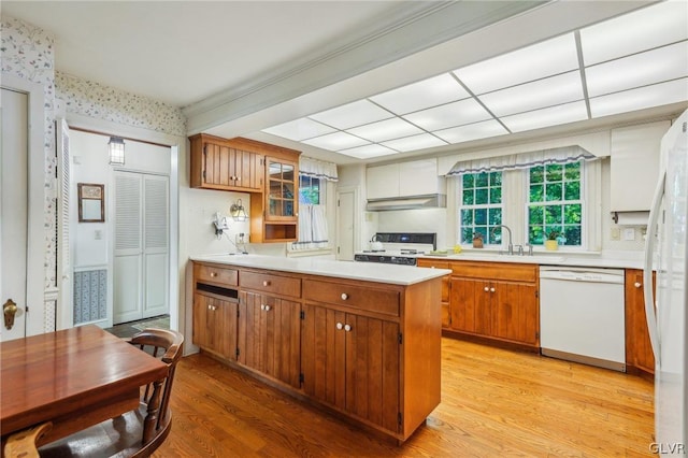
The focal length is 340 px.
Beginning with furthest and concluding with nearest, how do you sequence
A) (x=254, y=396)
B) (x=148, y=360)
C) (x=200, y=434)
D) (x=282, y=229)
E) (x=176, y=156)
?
(x=282, y=229) > (x=176, y=156) > (x=254, y=396) > (x=200, y=434) > (x=148, y=360)

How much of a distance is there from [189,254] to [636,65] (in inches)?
158

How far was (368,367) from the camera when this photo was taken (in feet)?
6.78

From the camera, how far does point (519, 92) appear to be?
2.64 meters

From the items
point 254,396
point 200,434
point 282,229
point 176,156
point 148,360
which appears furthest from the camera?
point 282,229

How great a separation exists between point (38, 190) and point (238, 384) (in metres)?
1.96

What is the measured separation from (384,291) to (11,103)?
243 cm

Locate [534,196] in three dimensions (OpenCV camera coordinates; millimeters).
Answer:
(2399, -412, 4215)

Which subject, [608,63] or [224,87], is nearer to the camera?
[608,63]

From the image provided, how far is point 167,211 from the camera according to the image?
15.9 ft

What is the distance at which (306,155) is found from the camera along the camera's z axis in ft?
15.4

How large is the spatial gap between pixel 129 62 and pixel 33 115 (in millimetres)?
775

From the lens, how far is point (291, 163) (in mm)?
4293

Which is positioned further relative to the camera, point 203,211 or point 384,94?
point 203,211

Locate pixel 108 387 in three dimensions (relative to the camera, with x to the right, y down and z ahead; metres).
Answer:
(-0.75, 0.50, 1.06)

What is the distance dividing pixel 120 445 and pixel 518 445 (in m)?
2.05

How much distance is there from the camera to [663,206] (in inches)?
61.9

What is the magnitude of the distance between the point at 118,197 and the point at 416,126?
3.84 metres

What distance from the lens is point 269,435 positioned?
6.83ft

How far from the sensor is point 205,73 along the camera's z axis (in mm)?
2639

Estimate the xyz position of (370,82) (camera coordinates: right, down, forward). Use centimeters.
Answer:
(17, -95, 217)

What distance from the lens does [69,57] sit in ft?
7.86
